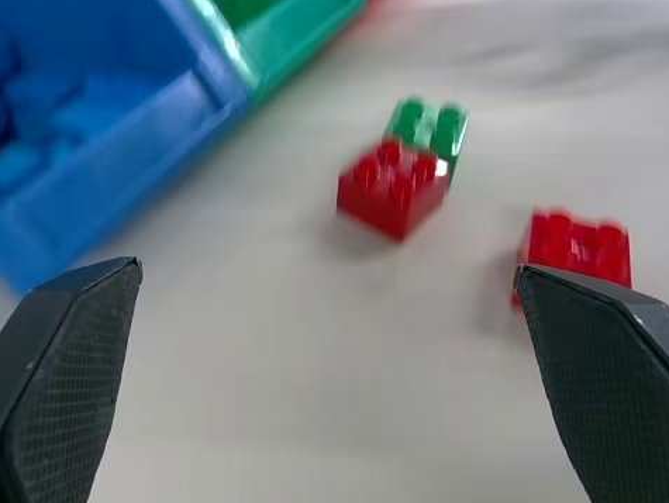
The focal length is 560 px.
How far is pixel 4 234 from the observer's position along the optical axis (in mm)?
151

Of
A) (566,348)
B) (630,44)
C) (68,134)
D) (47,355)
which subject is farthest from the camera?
(630,44)

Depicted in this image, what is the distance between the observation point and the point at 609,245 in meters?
0.19

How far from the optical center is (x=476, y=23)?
1.167ft

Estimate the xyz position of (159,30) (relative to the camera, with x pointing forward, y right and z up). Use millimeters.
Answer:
(206, -67, 85)

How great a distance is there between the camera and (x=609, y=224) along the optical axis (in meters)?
0.20

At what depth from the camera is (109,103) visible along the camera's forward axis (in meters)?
0.21

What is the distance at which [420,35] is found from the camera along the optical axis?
34.2 centimetres

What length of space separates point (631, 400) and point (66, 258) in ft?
0.48

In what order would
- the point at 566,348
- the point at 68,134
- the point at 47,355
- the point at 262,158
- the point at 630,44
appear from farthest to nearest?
the point at 630,44 > the point at 262,158 > the point at 68,134 > the point at 566,348 > the point at 47,355

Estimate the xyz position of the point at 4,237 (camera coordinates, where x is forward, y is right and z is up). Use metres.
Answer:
(0.152, -0.095, 0.004)

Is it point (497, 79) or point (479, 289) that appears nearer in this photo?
point (479, 289)

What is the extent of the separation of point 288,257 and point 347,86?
0.13 metres

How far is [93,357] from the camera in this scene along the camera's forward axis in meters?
0.07

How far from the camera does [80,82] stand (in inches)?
9.06

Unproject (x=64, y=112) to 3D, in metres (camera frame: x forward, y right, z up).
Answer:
(0.205, -0.104, 0.054)

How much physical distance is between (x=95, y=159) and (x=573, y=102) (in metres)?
0.23

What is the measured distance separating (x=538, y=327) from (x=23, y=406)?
8.0cm

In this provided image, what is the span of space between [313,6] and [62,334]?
0.24m

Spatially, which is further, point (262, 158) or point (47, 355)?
point (262, 158)

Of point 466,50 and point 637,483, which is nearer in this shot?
point 637,483

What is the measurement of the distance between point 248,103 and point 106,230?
84 mm

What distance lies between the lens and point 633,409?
72 mm
